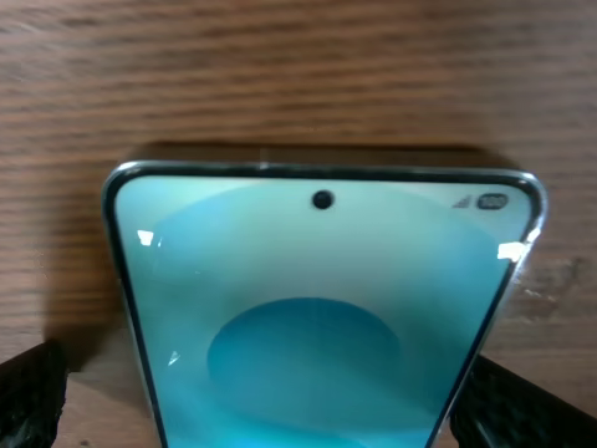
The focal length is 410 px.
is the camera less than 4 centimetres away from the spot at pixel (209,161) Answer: No
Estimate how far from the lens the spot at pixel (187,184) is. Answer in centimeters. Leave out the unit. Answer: 6.3
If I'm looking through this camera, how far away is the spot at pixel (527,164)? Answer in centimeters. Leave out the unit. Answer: 7.5
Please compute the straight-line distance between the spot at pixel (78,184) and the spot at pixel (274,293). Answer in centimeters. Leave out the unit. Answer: 4.1
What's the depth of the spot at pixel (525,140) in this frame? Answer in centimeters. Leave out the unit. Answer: 7.2
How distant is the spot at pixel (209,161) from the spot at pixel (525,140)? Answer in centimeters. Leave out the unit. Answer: 5.4
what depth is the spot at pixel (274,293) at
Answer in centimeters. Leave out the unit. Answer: 7.5
